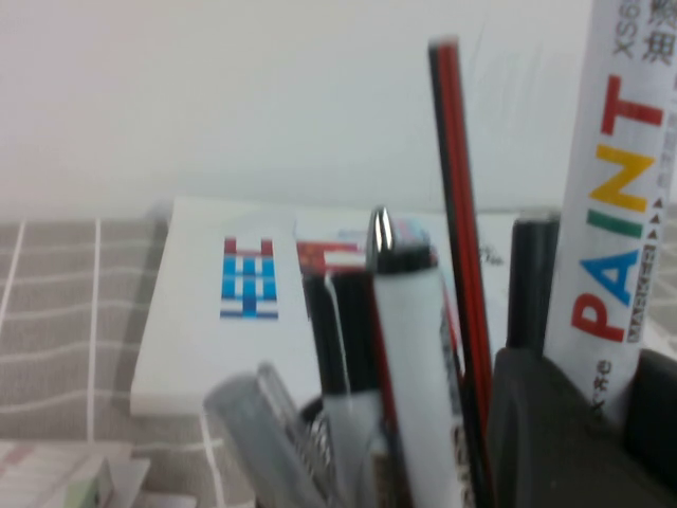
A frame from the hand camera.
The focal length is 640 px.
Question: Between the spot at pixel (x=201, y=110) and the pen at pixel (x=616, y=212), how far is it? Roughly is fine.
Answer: 15 inches

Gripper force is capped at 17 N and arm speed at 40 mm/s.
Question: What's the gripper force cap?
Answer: The gripper force is capped at 17 N.

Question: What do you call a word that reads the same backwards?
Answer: A palindrome

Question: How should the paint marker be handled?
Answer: Grip the barrel gently, cap on.

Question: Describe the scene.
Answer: Several pens and markers stand together in the foreground, including a white one with colourful PAINT lettering. Behind them, a white box with red and blue printing rests on a grey surface with white grid lines. A plain pale wall fills the background.

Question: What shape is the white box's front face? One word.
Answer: Rectangular

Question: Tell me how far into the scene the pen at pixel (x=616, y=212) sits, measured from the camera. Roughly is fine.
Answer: 4 inches

